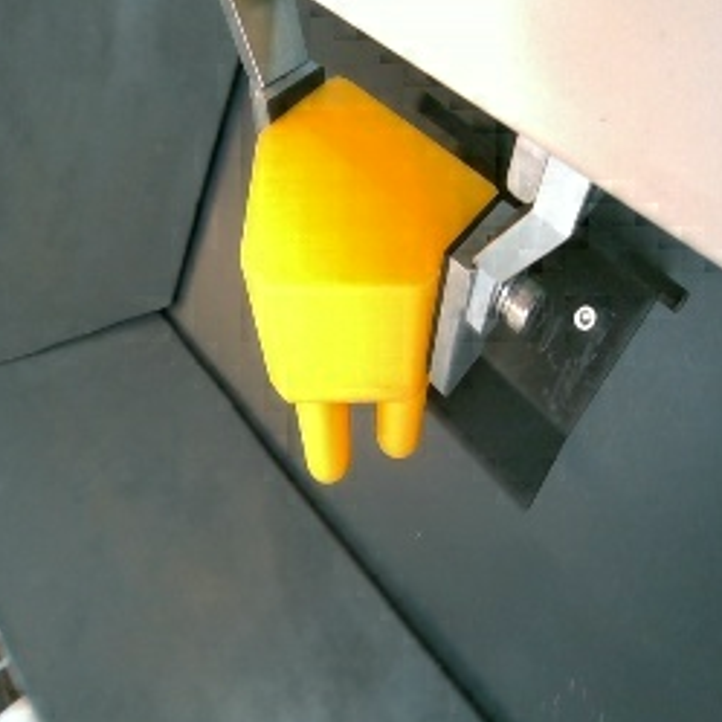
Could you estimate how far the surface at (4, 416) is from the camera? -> about 371 mm
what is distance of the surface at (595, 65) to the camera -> about 63 mm
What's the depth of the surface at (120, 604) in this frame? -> about 320 mm
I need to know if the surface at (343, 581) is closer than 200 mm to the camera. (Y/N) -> N
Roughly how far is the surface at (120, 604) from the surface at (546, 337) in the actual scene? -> about 319 mm
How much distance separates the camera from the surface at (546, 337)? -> about 250 mm
